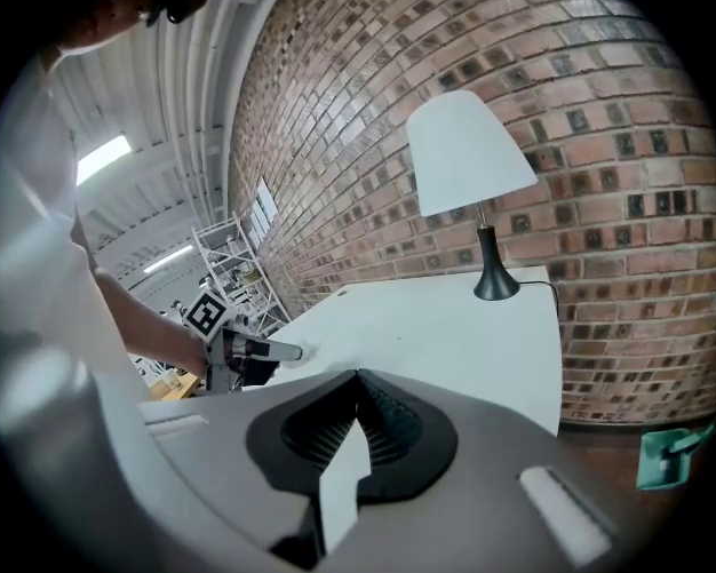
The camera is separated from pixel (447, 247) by 45 centimetres.
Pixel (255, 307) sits 227 centimetres from the camera.
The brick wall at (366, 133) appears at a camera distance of 43 centimetres.
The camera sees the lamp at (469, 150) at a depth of 17 centimetres.
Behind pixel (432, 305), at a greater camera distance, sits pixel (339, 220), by 33 centimetres.
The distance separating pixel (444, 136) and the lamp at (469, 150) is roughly 4 centimetres.
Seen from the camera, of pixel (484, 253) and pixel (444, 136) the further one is pixel (484, 253).
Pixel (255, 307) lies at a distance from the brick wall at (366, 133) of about 249 centimetres.
